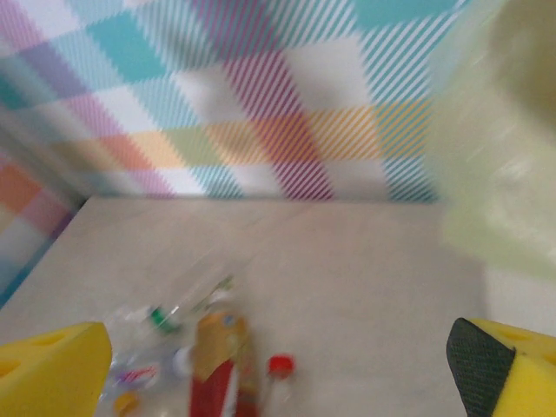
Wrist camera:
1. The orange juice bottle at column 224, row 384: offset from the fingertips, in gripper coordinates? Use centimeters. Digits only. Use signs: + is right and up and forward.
[-5.5, -25.3, 17.3]
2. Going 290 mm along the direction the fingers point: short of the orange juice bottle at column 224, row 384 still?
no
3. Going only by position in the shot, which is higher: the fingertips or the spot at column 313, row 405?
the fingertips
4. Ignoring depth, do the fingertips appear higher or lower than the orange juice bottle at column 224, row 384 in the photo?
higher
